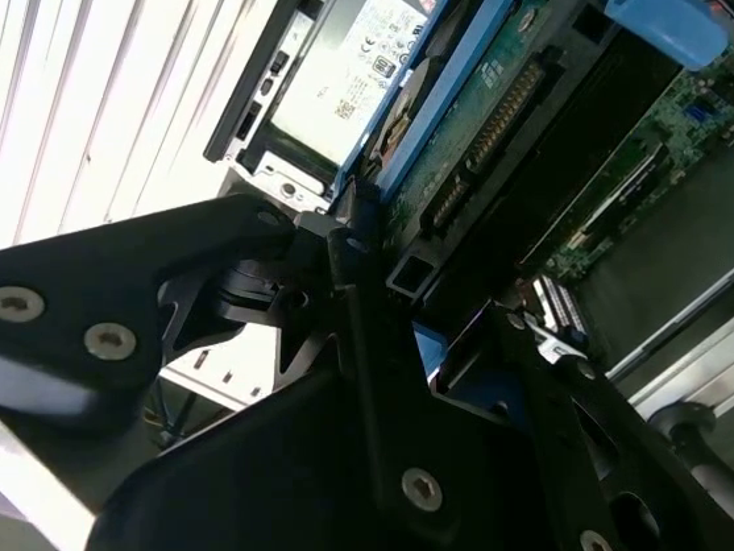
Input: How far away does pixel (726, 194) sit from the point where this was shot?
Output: 39.7cm
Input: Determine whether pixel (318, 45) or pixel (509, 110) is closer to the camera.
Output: Pixel (509, 110)
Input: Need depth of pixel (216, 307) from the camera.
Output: 11.0cm
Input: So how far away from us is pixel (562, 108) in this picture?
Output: 10.7cm
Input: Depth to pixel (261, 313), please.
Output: 11.5cm
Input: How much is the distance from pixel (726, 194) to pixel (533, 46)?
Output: 38.1cm
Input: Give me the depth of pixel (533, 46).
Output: 10.6cm
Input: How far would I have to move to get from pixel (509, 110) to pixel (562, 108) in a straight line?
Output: 1.1cm
